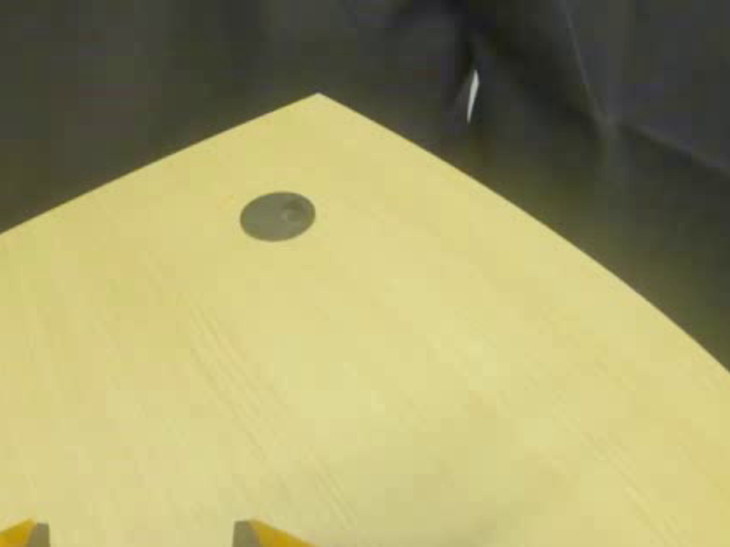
Query: The light wooden desktop located at (378, 387) is how far from the camera? Round it.
Result: 31 cm.
Query: Tell me the distance between the dark round cap located at (276, 216) and the light wooden desktop located at (378, 387). Round it.
Result: 19 cm.
Query: What's farther from the viewpoint: the spot at (467, 241) or the spot at (93, 488)?
Result: The spot at (467, 241).
Query: what depth is the dark round cap located at (276, 216) at
Round it.
Result: 43 cm.
Query: How far is the spot at (553, 297) to the spot at (347, 340)? Round it.
Result: 14 cm.
